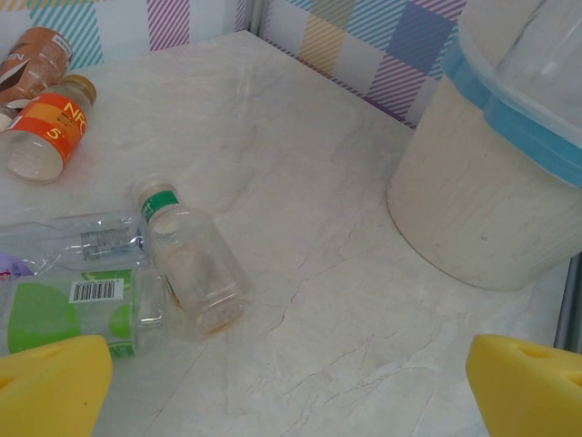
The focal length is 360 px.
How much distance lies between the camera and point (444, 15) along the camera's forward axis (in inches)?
21.92

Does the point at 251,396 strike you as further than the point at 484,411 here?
Yes

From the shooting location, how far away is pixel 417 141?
0.410m

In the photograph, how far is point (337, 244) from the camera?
408 millimetres

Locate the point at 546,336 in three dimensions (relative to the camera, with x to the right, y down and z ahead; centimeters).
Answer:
(28.7, 12.8, 38.8)

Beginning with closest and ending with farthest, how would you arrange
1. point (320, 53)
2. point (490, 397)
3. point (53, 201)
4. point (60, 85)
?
point (490, 397) → point (53, 201) → point (60, 85) → point (320, 53)

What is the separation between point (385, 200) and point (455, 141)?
0.146 m

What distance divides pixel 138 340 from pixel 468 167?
33.1 centimetres

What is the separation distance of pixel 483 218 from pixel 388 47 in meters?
0.417

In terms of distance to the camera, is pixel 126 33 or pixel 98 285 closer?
pixel 98 285

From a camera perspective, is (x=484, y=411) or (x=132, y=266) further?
(x=132, y=266)

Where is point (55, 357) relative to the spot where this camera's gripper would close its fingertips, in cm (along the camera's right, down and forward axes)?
(-5.1, -0.6, -1.7)

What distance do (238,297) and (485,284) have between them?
0.967 feet

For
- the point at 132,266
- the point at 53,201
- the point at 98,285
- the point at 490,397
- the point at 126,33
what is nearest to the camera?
the point at 490,397

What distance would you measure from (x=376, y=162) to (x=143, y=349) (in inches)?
15.78

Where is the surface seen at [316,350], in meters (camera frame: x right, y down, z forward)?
(0.027, 0.117, 0.319)

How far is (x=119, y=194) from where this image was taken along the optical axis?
38.5 centimetres

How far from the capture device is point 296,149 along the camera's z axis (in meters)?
0.510

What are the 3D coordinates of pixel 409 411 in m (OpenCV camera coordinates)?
(0.105, 0.163, 0.301)

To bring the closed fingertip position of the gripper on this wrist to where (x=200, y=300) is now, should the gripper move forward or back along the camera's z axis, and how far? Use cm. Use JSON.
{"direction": "forward", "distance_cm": 17.8}

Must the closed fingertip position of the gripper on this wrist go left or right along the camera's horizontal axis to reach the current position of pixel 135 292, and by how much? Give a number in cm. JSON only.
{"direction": "left", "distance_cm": 11.0}

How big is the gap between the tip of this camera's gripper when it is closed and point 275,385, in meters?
0.223

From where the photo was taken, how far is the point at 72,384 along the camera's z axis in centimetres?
7.7

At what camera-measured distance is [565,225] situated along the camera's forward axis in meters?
0.320

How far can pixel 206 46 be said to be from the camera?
2.156 feet

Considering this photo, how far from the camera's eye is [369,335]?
34.1cm

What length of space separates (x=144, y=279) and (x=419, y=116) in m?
0.575
